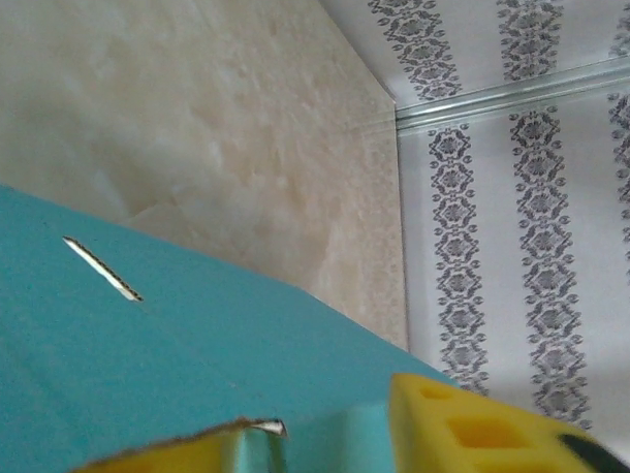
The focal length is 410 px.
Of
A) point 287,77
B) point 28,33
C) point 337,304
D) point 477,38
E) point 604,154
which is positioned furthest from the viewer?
point 604,154

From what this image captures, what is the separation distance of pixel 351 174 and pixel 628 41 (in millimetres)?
435

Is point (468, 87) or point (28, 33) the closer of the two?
point (28, 33)

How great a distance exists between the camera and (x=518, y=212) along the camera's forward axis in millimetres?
647

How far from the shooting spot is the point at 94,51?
0.620 ft

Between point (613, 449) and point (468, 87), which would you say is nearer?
point (613, 449)

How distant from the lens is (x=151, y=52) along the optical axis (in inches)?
8.64

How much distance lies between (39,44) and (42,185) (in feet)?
0.192

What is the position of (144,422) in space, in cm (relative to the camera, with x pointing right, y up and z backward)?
(-3.1, -3.3, -7.1)

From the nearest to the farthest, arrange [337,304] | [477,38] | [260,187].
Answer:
[260,187] < [337,304] < [477,38]

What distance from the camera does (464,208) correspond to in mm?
686

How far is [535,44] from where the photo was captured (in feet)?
1.826

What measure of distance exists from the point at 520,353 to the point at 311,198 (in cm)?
45.5

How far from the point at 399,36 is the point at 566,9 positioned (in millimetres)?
198

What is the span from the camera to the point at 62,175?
17.0 cm

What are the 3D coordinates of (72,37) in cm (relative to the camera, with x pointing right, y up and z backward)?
(-10.8, 8.8, -18.0)

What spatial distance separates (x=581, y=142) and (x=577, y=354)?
0.319 meters

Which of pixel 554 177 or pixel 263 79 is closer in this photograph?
pixel 263 79

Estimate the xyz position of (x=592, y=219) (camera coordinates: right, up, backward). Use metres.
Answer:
(0.411, 0.025, -0.599)

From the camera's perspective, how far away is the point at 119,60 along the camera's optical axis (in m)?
0.200

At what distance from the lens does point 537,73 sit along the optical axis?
0.626m

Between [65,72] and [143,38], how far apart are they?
0.055m

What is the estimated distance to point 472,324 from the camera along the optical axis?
65.5 centimetres
